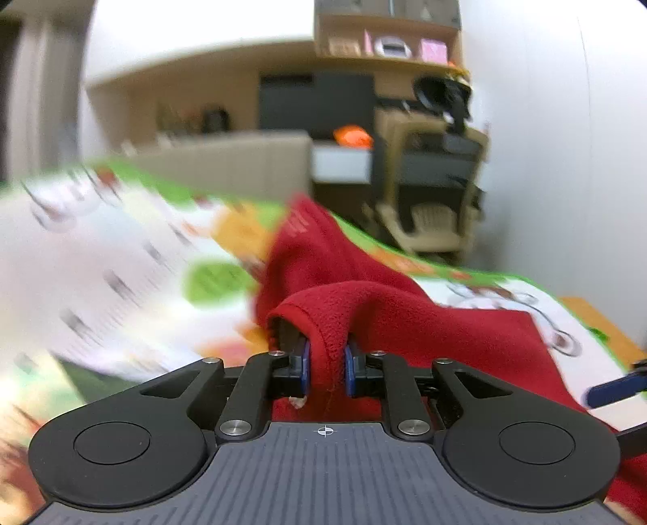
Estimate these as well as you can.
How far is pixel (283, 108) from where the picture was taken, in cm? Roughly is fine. 163
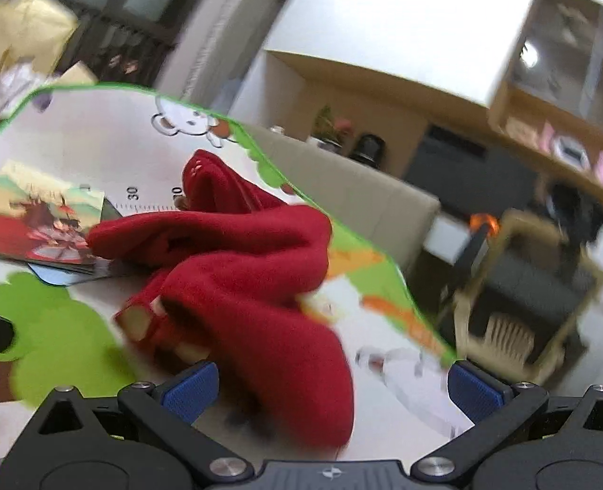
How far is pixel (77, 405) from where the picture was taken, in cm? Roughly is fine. 7
